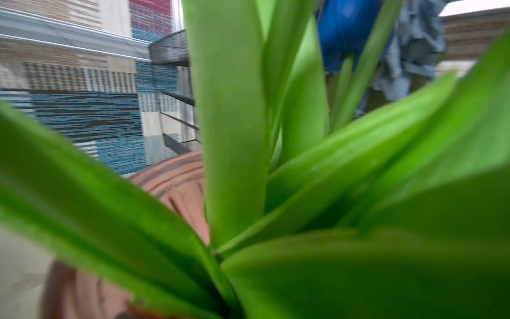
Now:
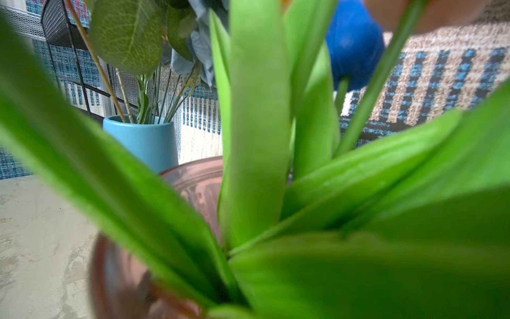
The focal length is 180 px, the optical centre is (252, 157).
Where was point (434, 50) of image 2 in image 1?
out of view
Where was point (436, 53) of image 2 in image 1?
out of view
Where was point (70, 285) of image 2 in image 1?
hidden
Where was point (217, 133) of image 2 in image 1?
hidden
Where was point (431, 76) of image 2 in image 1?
out of view
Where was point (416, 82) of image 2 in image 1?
out of view
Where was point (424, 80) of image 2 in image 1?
out of view
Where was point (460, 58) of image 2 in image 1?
out of view
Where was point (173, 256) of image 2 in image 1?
on the gripper
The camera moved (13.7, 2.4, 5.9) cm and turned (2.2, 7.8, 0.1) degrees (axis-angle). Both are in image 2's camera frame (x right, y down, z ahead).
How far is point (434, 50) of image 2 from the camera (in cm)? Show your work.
Match in image 1: out of view, so can't triangulate
Depth ≈ 15.7 cm
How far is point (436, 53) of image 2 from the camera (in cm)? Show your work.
Match in image 1: out of view, so can't triangulate
Depth ≈ 15.6 cm
